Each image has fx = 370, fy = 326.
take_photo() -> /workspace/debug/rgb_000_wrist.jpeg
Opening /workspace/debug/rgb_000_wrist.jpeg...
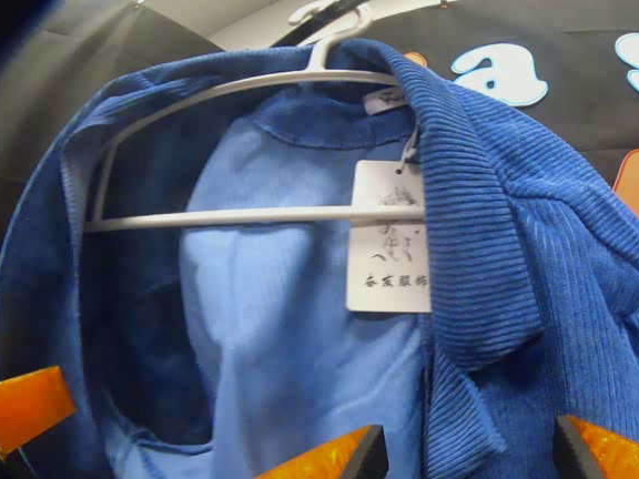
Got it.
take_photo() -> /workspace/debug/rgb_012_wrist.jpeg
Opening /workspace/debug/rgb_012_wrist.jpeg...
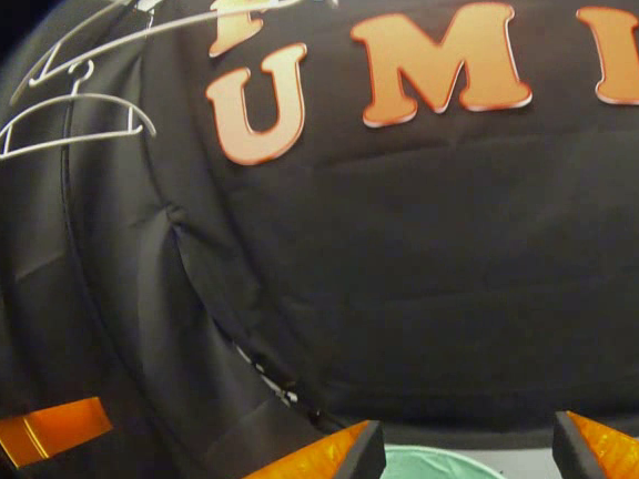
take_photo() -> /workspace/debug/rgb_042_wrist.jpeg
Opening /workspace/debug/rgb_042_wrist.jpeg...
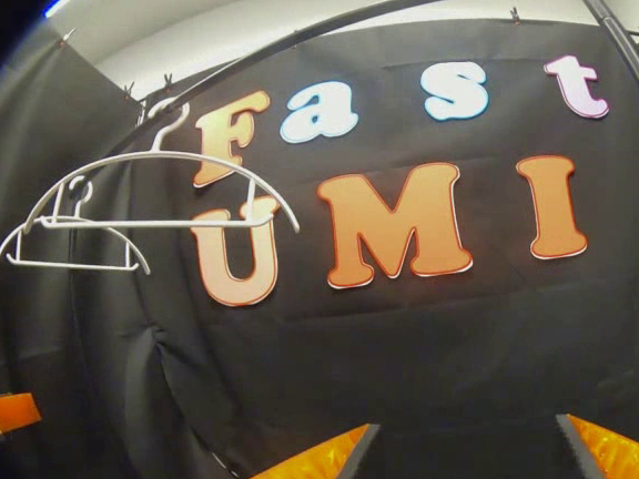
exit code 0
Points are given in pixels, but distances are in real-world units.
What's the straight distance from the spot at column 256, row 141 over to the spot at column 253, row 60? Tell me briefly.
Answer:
Around 743 mm.
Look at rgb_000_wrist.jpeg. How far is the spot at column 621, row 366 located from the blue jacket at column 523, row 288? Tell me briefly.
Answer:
Just about 68 mm.
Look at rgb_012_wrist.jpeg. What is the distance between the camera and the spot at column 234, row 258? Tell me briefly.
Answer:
It's 1068 mm away.
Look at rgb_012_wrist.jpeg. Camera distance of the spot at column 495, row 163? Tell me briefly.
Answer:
673 mm, roughly.
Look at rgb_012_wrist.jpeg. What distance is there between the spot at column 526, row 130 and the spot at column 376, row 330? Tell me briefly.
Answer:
The distance is about 674 mm.
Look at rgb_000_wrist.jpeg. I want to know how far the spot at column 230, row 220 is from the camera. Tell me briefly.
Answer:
Roughly 198 mm.
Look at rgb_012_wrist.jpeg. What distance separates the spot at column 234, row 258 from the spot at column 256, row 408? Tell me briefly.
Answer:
approx 624 mm
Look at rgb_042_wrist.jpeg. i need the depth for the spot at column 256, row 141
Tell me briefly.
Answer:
It's roughly 1087 mm from the lens.
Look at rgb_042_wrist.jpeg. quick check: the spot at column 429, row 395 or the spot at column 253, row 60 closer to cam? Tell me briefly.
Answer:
The closer one is the spot at column 253, row 60.
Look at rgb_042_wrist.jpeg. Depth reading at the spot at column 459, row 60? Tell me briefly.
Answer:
Estimated at 944 mm.
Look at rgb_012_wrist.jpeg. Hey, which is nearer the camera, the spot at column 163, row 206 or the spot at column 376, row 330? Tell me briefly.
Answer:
the spot at column 376, row 330
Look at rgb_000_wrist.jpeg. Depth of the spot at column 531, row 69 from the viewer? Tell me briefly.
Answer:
I'd estimate 652 mm.
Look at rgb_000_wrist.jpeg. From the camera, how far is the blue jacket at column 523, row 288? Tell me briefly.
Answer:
Estimated at 142 mm.
